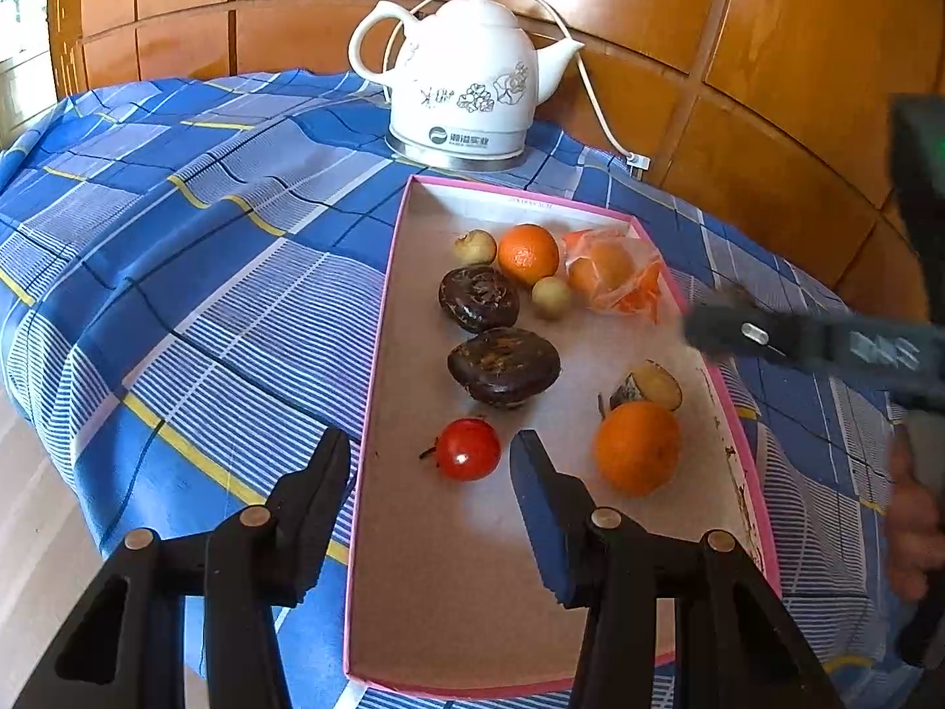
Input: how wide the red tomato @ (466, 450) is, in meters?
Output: 0.026 meters
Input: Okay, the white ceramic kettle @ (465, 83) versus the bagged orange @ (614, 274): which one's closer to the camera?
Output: the bagged orange
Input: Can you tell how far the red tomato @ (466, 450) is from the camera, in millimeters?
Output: 151 millimeters
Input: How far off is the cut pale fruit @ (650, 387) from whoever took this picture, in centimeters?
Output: 17.7 centimeters
